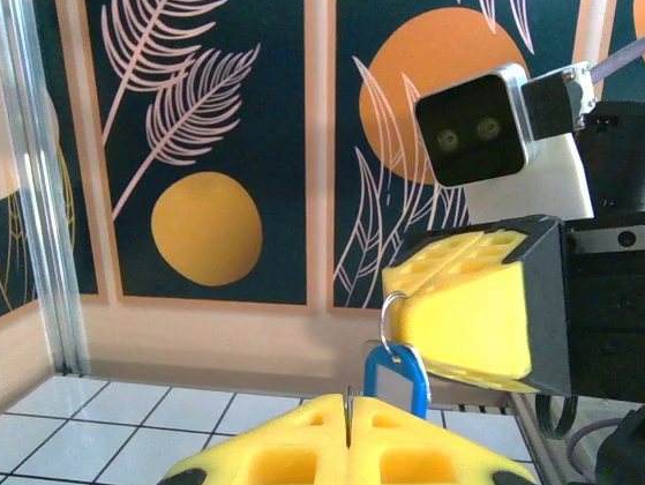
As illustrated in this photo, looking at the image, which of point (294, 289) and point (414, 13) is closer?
point (414, 13)

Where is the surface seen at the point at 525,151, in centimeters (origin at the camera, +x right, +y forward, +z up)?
(7.8, 17.4, 3.5)

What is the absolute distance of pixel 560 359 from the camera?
0.14 meters

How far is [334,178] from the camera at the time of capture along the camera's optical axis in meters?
0.67

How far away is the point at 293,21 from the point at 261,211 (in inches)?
10.49

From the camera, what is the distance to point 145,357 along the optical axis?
30.81 inches

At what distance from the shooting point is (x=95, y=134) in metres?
0.70

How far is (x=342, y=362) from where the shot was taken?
0.73 m

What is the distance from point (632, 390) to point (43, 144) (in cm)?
78.1

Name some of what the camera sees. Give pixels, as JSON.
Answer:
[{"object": "thin silver wire keyring", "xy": [384, 322]}]

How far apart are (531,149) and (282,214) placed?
21.03 inches

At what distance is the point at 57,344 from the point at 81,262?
147mm

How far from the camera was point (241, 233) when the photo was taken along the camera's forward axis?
70.7 cm

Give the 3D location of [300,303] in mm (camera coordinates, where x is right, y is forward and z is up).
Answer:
(-34, 723, -96)

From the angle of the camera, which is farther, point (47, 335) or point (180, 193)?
point (47, 335)

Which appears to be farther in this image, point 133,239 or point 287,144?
point 133,239

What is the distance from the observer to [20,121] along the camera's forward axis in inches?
26.74

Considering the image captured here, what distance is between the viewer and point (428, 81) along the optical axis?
613mm
